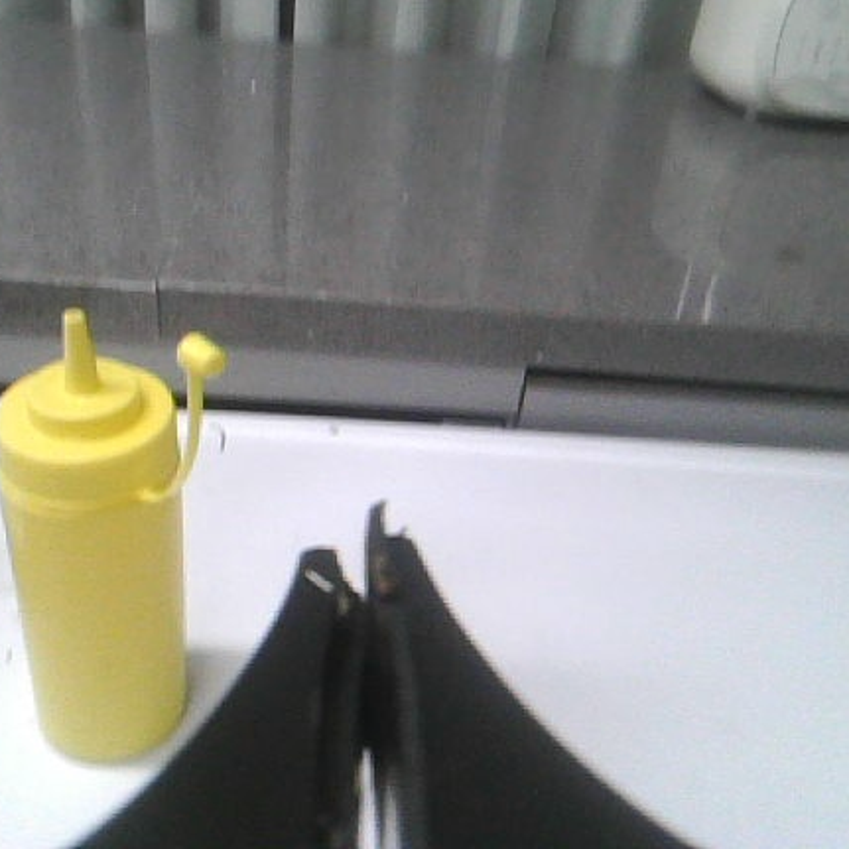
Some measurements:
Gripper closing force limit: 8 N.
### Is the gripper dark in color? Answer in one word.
Yes

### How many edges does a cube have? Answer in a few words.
Twelve edges

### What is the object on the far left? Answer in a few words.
A yellow squeeze bottle

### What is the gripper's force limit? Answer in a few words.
8 N

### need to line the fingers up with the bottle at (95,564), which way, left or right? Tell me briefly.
Looks like left.

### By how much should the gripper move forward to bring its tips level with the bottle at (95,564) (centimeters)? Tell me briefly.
Looks like 19cm.

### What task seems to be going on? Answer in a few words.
Reaching to pick up a squeeze bottle

